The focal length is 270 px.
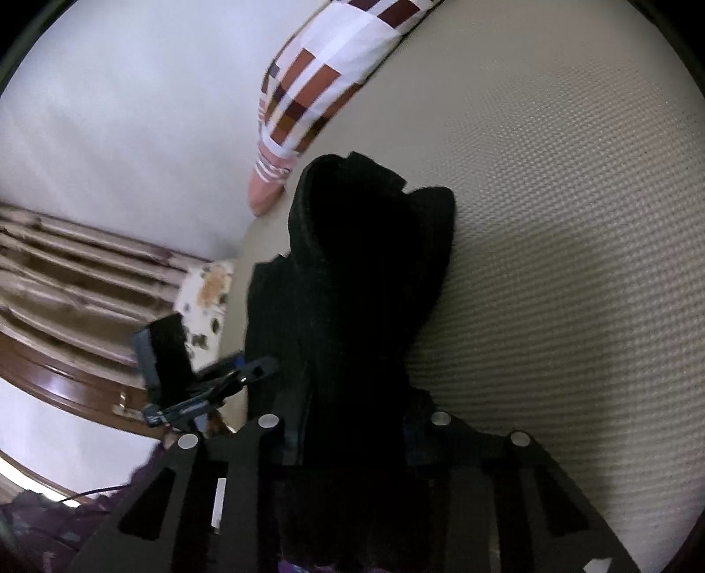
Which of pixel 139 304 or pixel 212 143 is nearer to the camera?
pixel 212 143

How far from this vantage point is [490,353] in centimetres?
10.0

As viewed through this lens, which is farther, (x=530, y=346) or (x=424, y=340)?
(x=424, y=340)

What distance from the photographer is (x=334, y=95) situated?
12.88 inches

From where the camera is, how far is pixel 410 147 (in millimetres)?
182

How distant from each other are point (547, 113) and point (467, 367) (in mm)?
135

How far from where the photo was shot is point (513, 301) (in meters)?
0.097

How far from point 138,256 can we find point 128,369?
0.565 meters

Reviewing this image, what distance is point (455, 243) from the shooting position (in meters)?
0.129

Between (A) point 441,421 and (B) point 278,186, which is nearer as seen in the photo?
(A) point 441,421

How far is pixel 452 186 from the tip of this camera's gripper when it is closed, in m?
0.117

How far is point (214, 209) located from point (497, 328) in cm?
106.8

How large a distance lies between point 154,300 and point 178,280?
0.533ft

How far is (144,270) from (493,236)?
1.428m

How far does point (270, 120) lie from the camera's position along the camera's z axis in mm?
393

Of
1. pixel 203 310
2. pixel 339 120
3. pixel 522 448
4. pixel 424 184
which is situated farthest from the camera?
pixel 203 310

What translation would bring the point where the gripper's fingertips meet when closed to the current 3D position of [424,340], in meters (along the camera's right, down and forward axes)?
(0.036, -0.016, 0.002)

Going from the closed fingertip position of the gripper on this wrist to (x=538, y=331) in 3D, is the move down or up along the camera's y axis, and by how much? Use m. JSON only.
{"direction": "up", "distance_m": 0.024}

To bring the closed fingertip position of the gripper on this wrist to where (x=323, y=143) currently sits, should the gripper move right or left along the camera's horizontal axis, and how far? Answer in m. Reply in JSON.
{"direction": "left", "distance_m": 0.044}

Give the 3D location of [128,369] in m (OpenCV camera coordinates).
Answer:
(-1.070, 0.337, 0.936)

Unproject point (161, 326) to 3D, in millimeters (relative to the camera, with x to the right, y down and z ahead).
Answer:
(-202, 29, 236)

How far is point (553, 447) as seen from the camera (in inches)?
2.58

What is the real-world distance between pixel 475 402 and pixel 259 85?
27.78 inches

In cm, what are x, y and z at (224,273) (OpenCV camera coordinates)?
(-46.8, -9.7, 92.4)

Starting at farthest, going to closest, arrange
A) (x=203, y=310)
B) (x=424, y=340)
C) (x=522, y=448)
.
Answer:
(x=203, y=310) → (x=424, y=340) → (x=522, y=448)

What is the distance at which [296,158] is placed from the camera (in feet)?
1.463

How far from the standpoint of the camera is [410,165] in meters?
0.176
